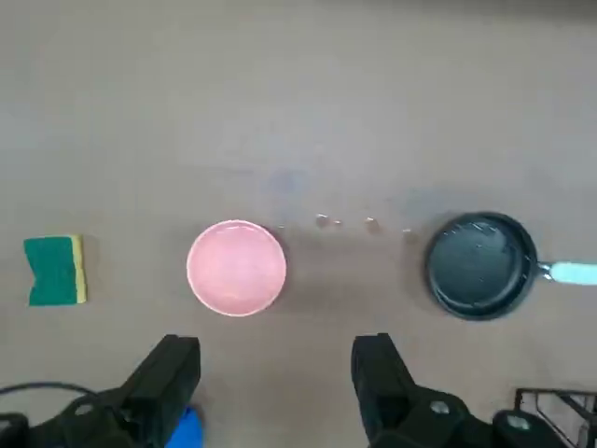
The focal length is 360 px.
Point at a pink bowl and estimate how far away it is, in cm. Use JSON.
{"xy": [237, 267], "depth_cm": 53.2}
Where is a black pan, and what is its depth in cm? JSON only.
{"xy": [479, 265], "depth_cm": 55.1}
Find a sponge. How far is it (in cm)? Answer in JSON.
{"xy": [55, 271], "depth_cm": 53.3}
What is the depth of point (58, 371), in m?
0.57
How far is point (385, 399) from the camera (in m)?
0.10
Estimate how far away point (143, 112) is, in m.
0.52
